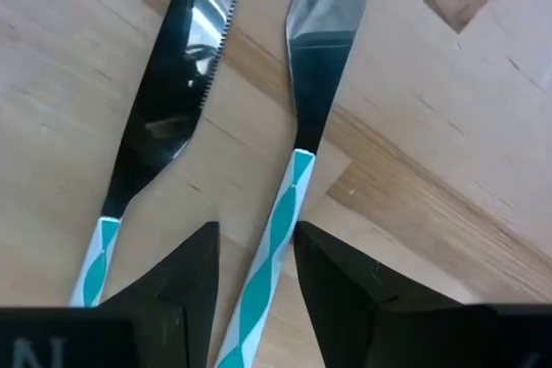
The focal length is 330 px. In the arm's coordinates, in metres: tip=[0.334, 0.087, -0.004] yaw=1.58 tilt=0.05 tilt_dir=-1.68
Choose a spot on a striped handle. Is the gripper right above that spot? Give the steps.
Striped handle: at (288, 209)
Going straight down, the gripper lands at: (263, 238)
Offset right in the image ≈ 0.008 m
Offset up in the image ≈ 0.010 m
Image right, in the arm's axes = (cos(yaw), sin(yaw)) = (cos(1.58), sin(1.58)) = (-0.009, 1.000)
Image up, in the arm's axes = (-sin(yaw), cos(yaw)) = (-1.000, -0.009)
Move = offset right × image right + offset up × image up = 0.008 × (-0.009, 1.000) + 0.010 × (-1.000, -0.009) = (-0.010, 0.008) m
Goal = tip + move = (0.334, 0.087) + (-0.010, 0.008) = (0.324, 0.095) m
Length of the move = √((-0.010)² + 0.008²) = 0.013 m
Lined up (within 0.02 m)? 0.013 < 0.02, so yes
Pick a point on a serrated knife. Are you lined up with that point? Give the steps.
Serrated knife: at (158, 112)
Going straight down, the gripper lands at: (263, 238)
Offset right in the image ≈ -0.032 m
Offset up in the image ≈ 0.040 m
Image right, in the arm's axes = (cos(yaw), sin(yaw)) = (cos(1.58), sin(1.58)) = (-0.009, 1.000)
Image up, in the arm's axes = (-sin(yaw), cos(yaw)) = (-1.000, -0.009)
Move = offset right × image right + offset up × image up = -0.032 × (-0.009, 1.000) + 0.040 × (-1.000, -0.009) = (-0.040, -0.032) m
Goal = tip + move = (0.334, 0.087) + (-0.040, -0.032) = (0.294, 0.055) m
Length of the move = √((-0.040)² + (-0.032)²) = 0.051 m
Lined up (within 0.02 m)? 0.051 ≥ 0.02, so no
